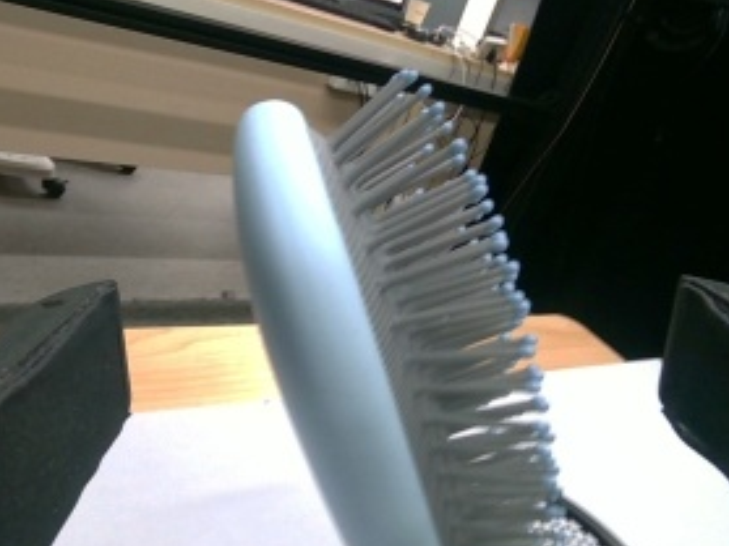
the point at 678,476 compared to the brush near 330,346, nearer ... brush near 330,346
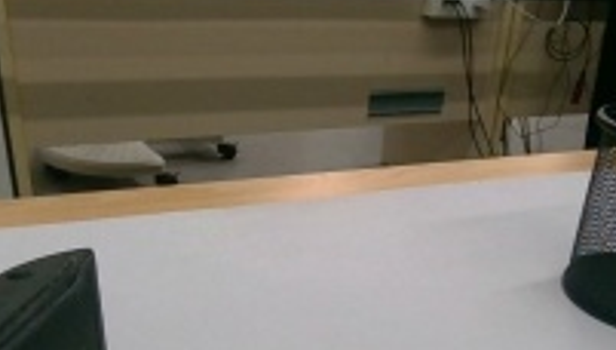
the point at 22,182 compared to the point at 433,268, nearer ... point at 433,268
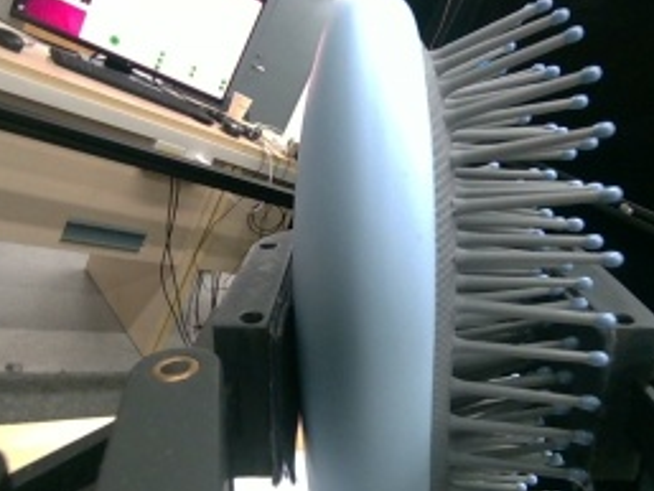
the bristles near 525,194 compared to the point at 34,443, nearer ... bristles near 525,194
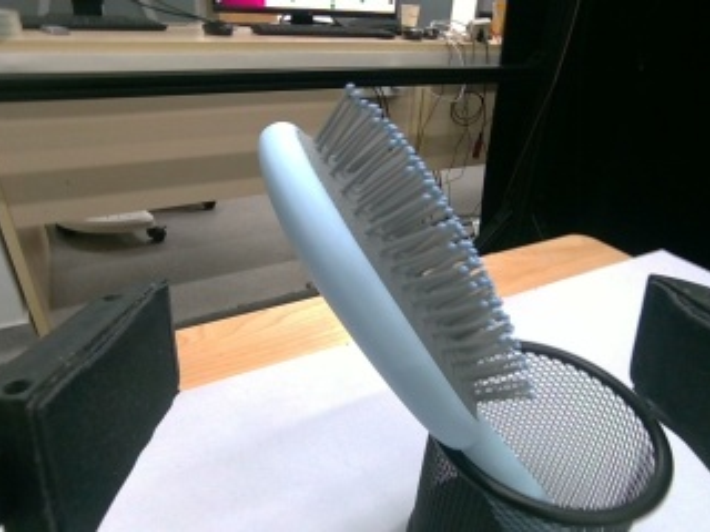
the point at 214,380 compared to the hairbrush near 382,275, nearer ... hairbrush near 382,275
